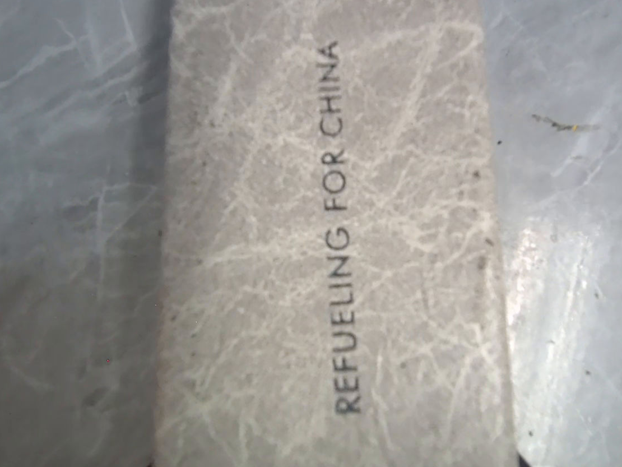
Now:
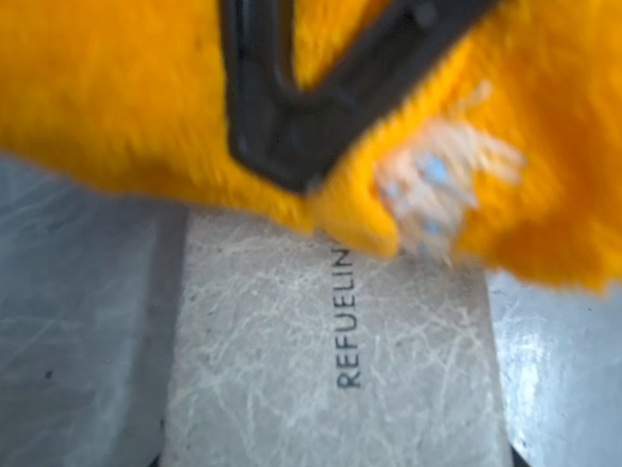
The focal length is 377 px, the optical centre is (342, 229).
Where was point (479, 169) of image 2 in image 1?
moved
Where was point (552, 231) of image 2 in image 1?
moved
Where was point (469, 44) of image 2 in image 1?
moved
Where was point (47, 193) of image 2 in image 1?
[131, 66]
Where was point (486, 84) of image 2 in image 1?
moved
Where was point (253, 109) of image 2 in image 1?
moved
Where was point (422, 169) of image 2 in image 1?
moved
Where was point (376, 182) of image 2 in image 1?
moved
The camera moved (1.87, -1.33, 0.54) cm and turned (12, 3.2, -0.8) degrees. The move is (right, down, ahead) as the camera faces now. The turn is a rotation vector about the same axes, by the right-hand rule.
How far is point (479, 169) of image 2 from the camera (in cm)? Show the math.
Match in image 1: it moved, so can't triangulate
Depth ≈ 5.8 cm
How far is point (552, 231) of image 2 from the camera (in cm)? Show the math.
Match in image 1: it moved, so can't triangulate
Depth ≈ 5.5 cm
